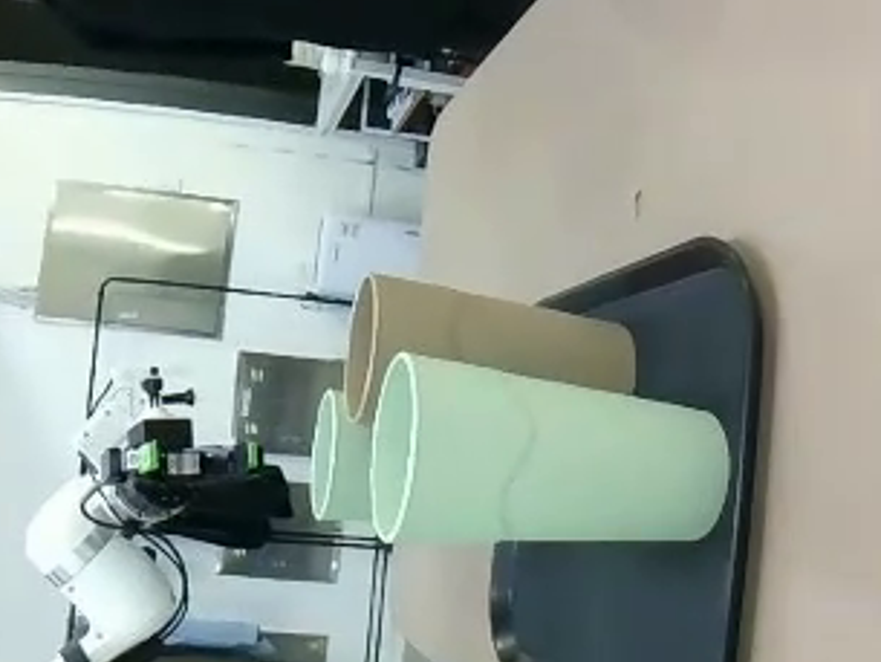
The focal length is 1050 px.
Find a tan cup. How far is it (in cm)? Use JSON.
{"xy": [400, 313], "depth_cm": 54.9}
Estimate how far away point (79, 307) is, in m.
4.123
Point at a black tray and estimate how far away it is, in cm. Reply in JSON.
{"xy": [625, 631], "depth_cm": 58.0}
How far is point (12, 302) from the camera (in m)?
4.063
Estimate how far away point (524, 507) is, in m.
0.461
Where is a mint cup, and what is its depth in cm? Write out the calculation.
Position in the image: (483, 455)
Opposite edges: (550, 383), (550, 539)
Apparent span = 539 - 383 = 156 px
Real span: about 7.1 cm
Depth = focal length * real span / apparent span = 1050 * 7.1 / 156 = 47.8 cm
